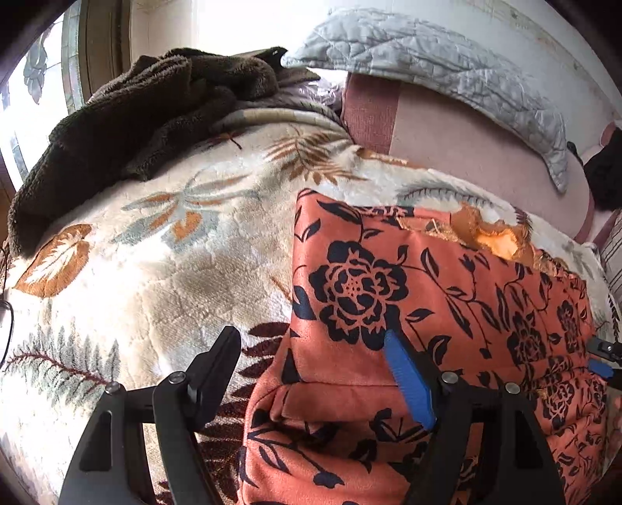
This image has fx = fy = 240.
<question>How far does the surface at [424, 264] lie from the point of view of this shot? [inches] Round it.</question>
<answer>7 in</answer>
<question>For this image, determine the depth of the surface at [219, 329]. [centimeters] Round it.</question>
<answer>14 cm</answer>
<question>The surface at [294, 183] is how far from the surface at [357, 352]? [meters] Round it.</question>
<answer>0.20 m</answer>
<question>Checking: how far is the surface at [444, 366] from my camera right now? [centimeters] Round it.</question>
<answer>13 cm</answer>
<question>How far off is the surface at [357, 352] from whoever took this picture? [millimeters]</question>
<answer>128 mm</answer>
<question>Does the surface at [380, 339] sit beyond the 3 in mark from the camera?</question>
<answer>yes</answer>
